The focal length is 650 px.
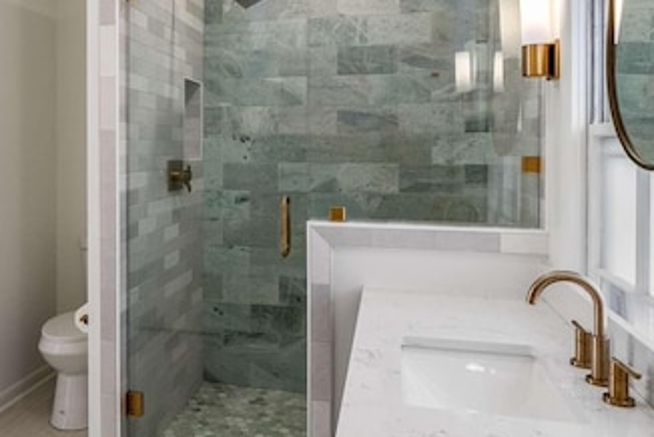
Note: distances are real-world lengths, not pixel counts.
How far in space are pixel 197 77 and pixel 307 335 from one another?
3.49ft

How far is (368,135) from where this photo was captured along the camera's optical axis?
236 centimetres

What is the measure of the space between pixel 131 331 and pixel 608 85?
1788 millimetres

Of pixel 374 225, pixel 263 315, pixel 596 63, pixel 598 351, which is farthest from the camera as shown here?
pixel 263 315

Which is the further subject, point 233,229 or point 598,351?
point 233,229

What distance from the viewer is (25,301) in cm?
330

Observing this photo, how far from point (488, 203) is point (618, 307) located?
2.05ft

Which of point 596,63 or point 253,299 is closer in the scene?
point 596,63

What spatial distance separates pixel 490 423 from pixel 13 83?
2.84 metres

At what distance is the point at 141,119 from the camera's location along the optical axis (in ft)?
7.91

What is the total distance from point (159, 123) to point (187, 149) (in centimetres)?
15

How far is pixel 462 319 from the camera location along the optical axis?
189cm

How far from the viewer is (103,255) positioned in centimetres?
233

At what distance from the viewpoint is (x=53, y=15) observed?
3.46 meters

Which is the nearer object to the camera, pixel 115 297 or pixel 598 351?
pixel 598 351

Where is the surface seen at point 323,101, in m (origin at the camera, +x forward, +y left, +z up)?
(2.37, 0.02, 0.43)

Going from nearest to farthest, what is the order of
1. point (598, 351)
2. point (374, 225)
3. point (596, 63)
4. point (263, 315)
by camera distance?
1. point (598, 351)
2. point (596, 63)
3. point (374, 225)
4. point (263, 315)

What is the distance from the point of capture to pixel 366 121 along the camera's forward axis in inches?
92.8

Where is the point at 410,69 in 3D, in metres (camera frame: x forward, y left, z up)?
(2.31, -0.28, 0.52)

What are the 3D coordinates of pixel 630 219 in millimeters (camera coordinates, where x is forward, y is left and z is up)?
(1680, -693, 5)

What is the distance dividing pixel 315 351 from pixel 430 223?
0.58 metres

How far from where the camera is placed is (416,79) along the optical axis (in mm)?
2311

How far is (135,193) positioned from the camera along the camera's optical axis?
2413mm
